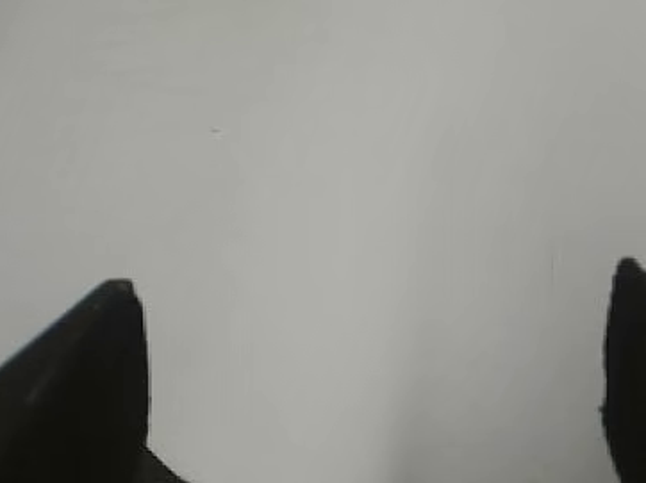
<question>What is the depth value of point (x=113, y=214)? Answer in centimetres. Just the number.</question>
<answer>40.3</answer>
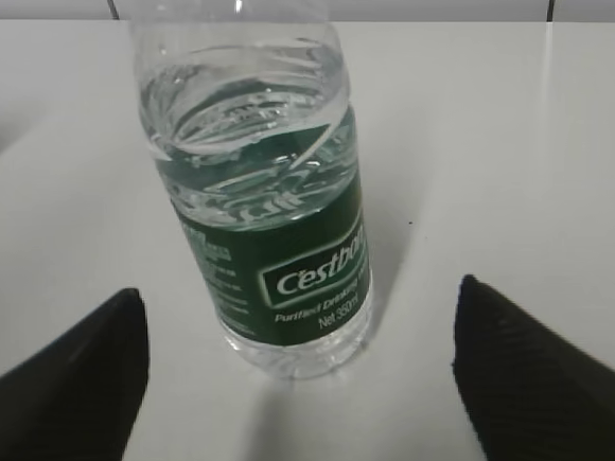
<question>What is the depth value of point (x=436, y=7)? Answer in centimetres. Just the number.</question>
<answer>40.8</answer>
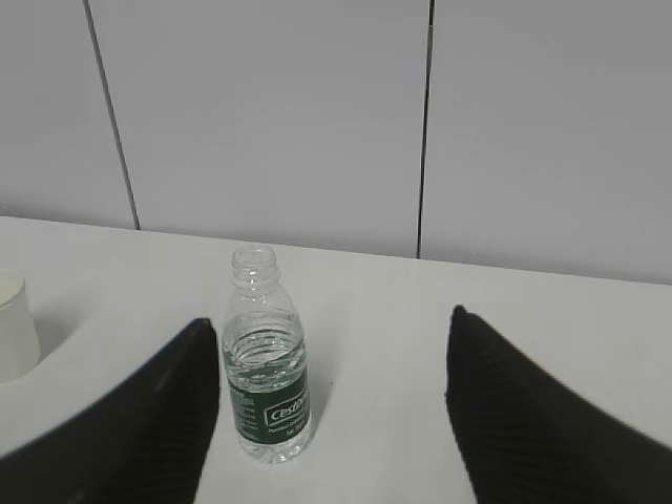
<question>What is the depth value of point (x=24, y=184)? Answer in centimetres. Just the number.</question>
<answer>78.1</answer>
